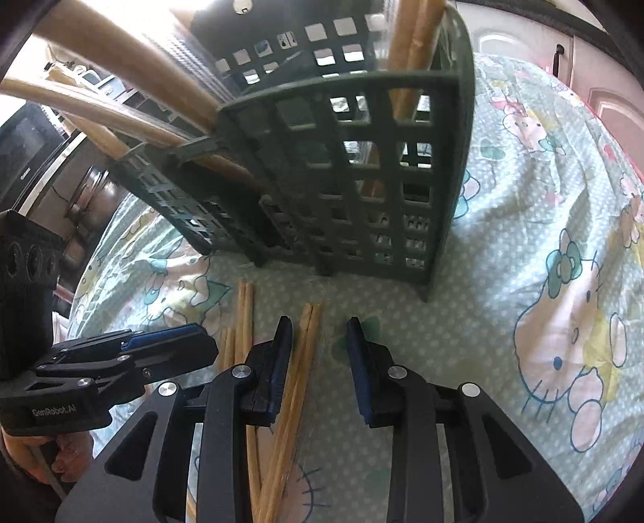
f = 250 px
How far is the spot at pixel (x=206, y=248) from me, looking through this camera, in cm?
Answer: Its depth is about 17.5 cm.
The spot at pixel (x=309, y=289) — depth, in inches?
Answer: 5.4 in.
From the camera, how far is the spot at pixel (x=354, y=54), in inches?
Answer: Maybe 13.8 in.
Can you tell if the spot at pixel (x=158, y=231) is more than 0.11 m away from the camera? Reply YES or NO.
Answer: YES
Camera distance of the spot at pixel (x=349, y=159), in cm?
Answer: 6.3 cm or so.
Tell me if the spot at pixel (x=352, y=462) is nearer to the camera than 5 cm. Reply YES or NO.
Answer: NO
